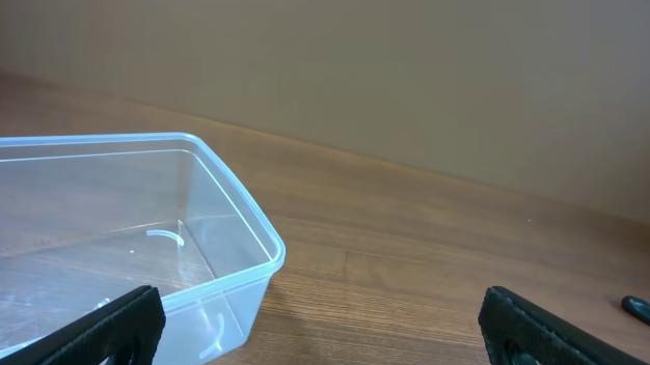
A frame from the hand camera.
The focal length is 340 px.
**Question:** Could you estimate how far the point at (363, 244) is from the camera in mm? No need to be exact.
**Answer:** 402 mm

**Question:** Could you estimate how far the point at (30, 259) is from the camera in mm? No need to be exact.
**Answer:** 270 mm

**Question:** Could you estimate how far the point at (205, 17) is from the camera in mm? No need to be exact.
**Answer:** 516 mm

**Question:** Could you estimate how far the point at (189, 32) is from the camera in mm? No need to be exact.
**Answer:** 526 mm

